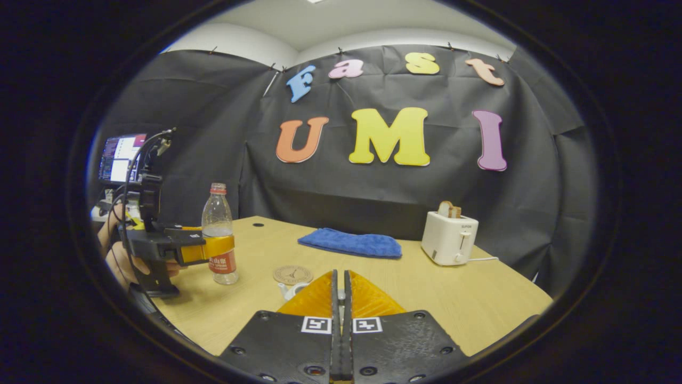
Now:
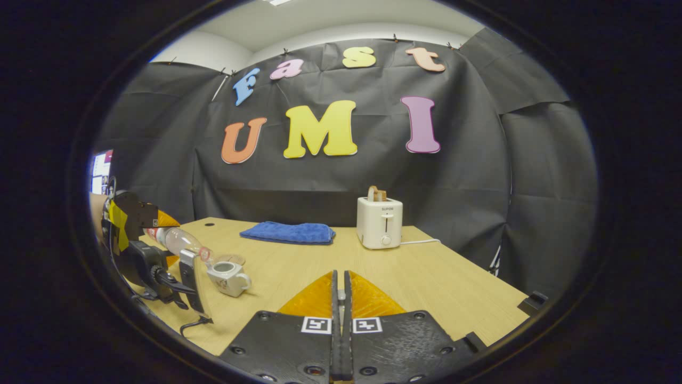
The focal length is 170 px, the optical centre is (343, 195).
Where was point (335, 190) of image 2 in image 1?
[404, 201]
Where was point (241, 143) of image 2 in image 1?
[299, 142]
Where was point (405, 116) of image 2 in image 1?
[476, 130]
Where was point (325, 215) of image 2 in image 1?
[390, 226]
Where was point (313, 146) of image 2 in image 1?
[383, 153]
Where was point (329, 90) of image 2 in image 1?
[397, 95]
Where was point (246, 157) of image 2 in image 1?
[306, 157]
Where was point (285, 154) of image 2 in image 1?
[351, 159]
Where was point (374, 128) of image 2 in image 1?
[446, 140]
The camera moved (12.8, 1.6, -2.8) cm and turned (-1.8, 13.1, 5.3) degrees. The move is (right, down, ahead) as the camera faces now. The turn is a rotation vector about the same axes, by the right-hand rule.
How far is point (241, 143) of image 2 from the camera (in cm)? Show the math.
Match in image 1: (299, 142)
Lens distortion: too large to triangulate
Depth by eye ≈ 81.2 cm
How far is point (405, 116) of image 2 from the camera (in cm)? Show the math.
Match in image 1: (476, 130)
Lens distortion: too large to triangulate
Depth by eye ≈ 62.1 cm
